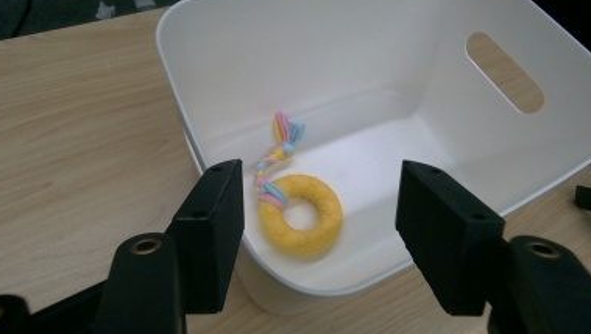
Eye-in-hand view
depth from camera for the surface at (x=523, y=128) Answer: 27.7 cm
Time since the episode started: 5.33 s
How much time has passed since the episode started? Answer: 5.33 seconds have passed since the episode started.
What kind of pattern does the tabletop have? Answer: Light wood grain
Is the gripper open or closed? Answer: Open
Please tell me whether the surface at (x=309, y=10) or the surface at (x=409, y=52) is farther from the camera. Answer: The surface at (x=409, y=52)
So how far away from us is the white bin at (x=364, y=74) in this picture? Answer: 34.7 cm
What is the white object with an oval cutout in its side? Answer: A plastic bin
